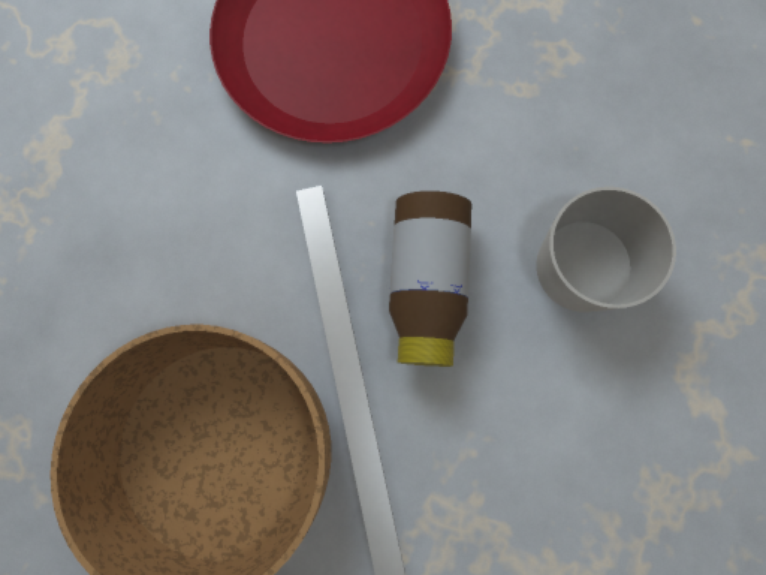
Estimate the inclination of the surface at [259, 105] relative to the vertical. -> 59 deg.
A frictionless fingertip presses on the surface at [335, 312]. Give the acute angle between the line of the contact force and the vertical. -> 0 deg.
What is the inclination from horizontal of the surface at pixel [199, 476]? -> 0 deg.
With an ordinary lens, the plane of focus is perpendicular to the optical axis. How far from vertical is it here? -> 80 deg.
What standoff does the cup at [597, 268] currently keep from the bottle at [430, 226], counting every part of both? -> 1.5 inches.
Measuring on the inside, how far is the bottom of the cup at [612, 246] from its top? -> 1.7 inches.
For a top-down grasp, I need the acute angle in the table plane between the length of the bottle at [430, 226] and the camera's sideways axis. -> 86 deg.
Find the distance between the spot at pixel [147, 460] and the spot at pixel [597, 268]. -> 10.9 inches.
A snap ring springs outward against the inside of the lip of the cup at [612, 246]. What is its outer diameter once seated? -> 2.3 inches.
